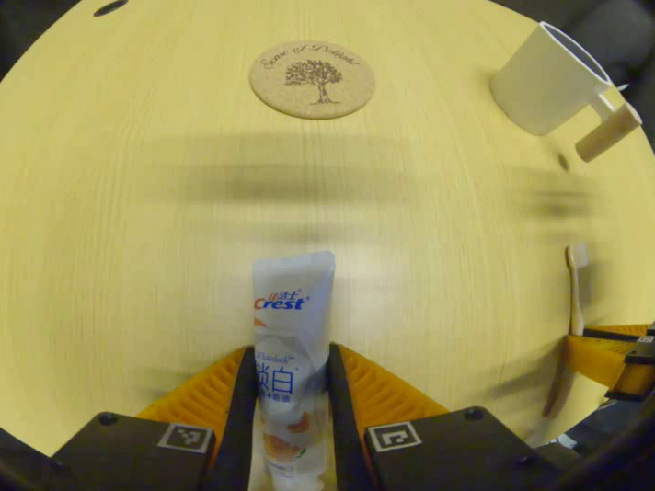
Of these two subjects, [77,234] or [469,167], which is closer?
[77,234]

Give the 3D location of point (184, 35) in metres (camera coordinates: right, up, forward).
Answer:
(-0.141, 0.244, 0.201)

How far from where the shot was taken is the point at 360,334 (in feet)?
0.559

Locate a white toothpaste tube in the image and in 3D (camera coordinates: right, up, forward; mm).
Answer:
[292, 341], at (-15, -50, 127)

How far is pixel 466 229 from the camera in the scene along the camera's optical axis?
0.194 m

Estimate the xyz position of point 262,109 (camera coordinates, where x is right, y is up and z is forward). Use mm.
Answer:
(-46, 114, 193)

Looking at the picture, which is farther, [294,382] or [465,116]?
[465,116]

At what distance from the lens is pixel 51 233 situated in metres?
0.149

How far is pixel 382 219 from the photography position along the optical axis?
0.614 ft

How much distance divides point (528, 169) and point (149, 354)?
0.340 m

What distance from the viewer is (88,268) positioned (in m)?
0.151

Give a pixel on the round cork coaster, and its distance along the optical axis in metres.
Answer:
(312, 79), 0.205 metres

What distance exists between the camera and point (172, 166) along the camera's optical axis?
174 millimetres

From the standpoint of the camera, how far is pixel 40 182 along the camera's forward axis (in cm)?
15.2

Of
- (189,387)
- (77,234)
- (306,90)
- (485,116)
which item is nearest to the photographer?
(189,387)

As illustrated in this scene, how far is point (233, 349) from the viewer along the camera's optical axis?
158 millimetres

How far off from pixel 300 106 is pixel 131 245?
166mm

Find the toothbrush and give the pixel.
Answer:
[577, 312]

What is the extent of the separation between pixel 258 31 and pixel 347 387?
1.089ft

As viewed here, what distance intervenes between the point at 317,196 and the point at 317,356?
0.358 ft
